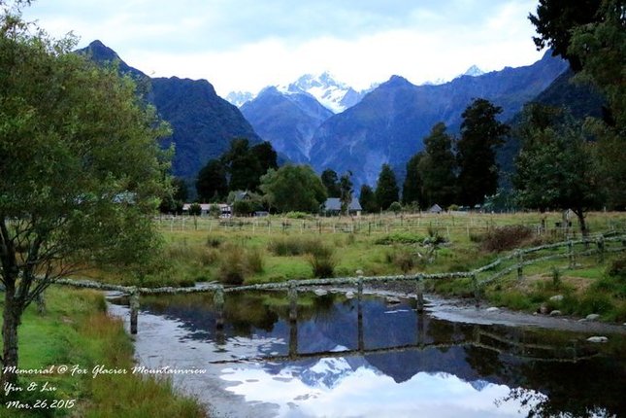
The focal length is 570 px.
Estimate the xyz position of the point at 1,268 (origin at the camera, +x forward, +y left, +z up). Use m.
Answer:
(11.27, 6.17, -1.18)

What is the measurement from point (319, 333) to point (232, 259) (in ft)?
45.6

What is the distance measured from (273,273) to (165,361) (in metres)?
17.3

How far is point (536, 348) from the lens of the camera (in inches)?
722

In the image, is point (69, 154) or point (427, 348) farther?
point (427, 348)

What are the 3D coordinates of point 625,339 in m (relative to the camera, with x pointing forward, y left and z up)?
(18.25, -10.02, -4.18)

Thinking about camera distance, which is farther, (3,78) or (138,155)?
(138,155)

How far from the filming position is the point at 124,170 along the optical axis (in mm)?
11039

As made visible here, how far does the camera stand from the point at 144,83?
13148 mm

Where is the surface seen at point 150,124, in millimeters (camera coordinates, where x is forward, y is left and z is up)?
(12797, 3643, 1887)

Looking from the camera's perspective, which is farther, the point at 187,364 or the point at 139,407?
the point at 187,364

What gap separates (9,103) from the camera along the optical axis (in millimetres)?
8805

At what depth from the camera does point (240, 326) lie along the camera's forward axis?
75.7 ft

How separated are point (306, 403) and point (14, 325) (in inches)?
266

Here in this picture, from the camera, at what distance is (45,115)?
9742 millimetres

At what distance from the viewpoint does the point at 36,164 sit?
8969 mm

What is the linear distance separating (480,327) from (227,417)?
12.8 metres

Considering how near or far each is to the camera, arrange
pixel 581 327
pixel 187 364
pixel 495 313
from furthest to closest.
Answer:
pixel 495 313 → pixel 581 327 → pixel 187 364

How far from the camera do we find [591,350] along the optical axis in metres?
17.5

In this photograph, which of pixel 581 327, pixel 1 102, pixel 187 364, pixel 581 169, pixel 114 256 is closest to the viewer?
pixel 1 102

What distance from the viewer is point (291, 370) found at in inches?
653

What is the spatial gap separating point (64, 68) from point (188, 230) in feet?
144

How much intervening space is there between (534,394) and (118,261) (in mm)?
10257
